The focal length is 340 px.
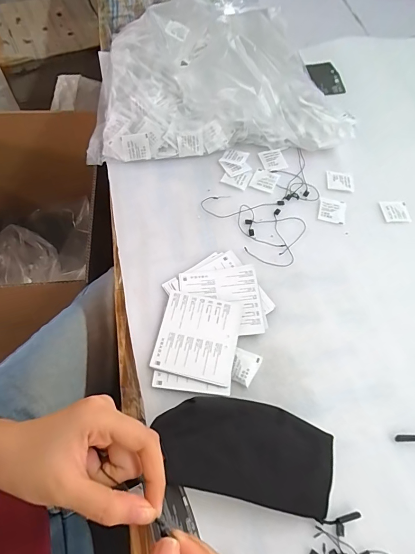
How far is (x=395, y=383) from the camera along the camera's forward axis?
0.428 metres

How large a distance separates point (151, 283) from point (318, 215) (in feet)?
0.921

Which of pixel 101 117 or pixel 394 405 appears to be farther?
pixel 101 117

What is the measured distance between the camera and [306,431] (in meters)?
0.349

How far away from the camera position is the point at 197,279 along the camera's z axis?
0.464 meters

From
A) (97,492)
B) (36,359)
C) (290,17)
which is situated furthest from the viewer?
(290,17)

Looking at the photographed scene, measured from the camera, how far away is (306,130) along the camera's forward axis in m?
0.592

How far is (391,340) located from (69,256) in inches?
36.56

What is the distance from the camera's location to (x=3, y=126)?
89.3cm

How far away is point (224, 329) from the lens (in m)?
0.426

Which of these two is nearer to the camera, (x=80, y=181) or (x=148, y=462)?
(x=148, y=462)

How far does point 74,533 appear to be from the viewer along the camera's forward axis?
360 mm

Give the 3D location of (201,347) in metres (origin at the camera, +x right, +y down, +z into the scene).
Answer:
(-0.008, 0.086, 0.416)

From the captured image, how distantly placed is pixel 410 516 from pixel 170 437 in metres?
0.269

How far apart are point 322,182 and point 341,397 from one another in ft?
1.111

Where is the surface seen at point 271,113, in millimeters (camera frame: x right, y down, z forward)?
(108, -278, 582)

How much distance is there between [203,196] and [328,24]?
61.3 cm

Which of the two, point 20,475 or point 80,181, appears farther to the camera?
point 80,181

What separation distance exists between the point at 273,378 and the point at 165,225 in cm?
26.2

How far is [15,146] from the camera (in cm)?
95.6

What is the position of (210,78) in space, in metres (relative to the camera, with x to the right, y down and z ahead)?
(0.005, -0.336, 0.575)

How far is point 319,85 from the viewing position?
0.699 meters

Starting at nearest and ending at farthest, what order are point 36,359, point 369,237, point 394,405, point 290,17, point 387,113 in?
point 394,405, point 36,359, point 369,237, point 387,113, point 290,17
